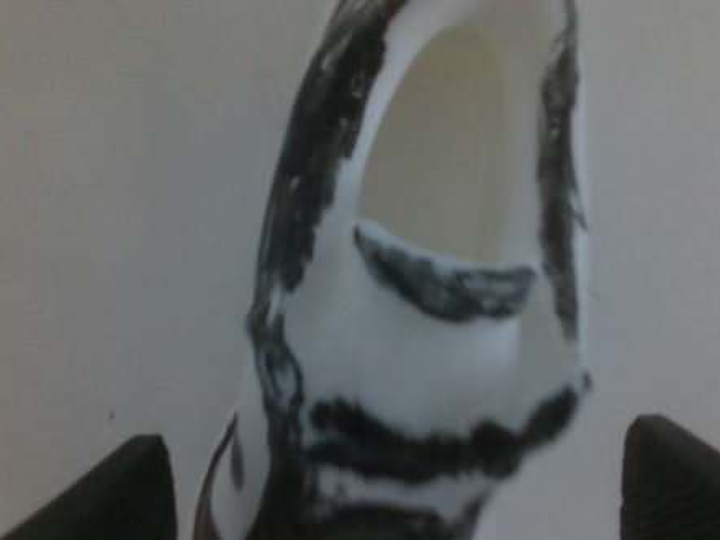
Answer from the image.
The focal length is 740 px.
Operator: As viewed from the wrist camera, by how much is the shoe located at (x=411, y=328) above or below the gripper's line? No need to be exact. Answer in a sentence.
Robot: Offset is 0.02 m up.
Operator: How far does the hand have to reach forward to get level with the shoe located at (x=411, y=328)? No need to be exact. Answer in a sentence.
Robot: I'd say 0.01 m.
